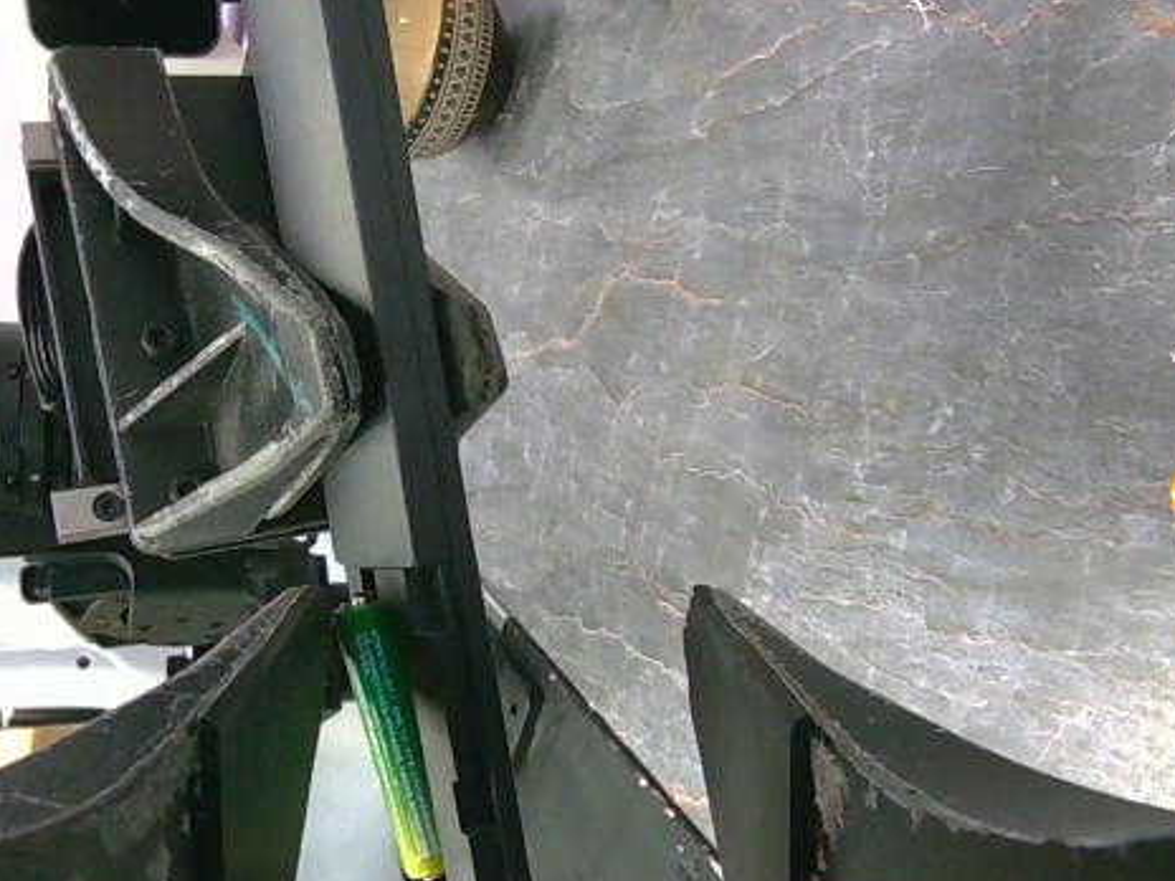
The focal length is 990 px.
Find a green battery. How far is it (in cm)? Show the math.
Location: (373, 654)
Endpoints: (359, 606), (434, 880)
Apparent span = √((434 − 359)² + (880 − 606)²) = 284 px
True span ≈ 4.3 cm
Distance = focal length × true span / apparent span = 990 × 4.3 / 284 = 15.0 cm
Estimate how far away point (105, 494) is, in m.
0.192
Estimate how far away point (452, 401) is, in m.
0.134
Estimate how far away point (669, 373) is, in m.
0.411
